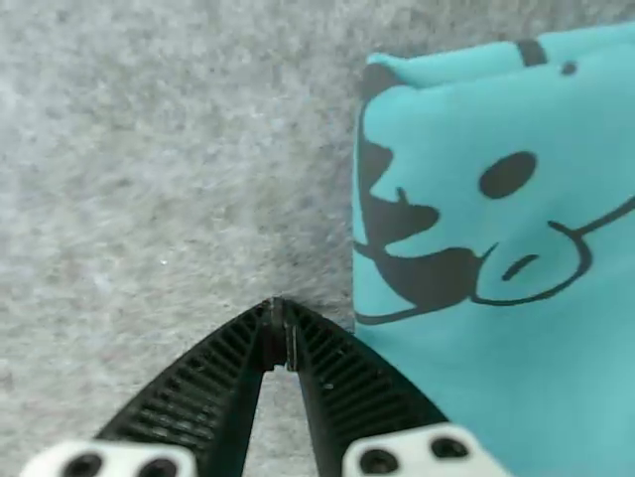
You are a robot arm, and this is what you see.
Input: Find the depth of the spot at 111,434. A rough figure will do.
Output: 8 centimeters
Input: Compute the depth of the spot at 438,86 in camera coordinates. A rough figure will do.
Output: 10 centimeters
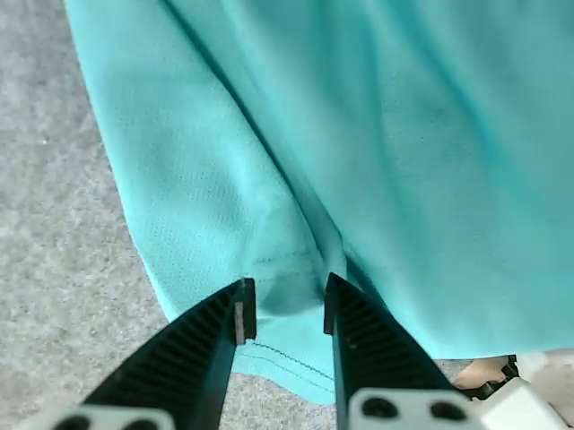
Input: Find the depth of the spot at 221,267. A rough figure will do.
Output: 14 centimeters
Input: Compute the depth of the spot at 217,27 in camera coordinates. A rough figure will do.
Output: 12 centimeters
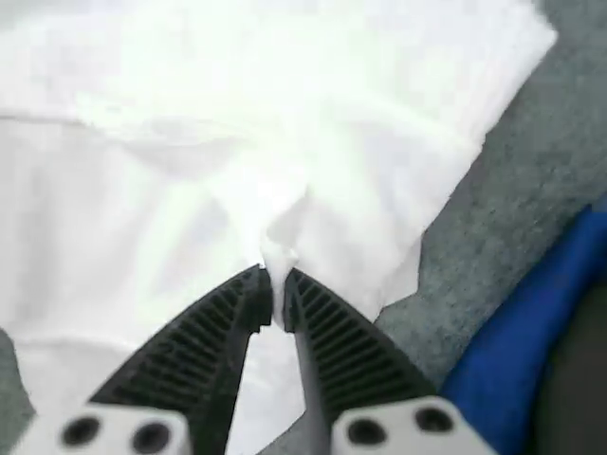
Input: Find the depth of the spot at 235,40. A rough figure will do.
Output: 16 centimeters
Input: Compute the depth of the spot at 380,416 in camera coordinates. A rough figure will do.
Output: 8 centimeters
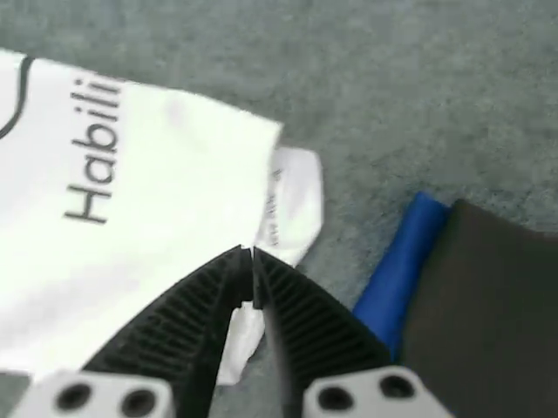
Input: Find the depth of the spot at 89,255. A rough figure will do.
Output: 19 centimeters
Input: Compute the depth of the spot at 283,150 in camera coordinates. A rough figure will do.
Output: 19 centimeters
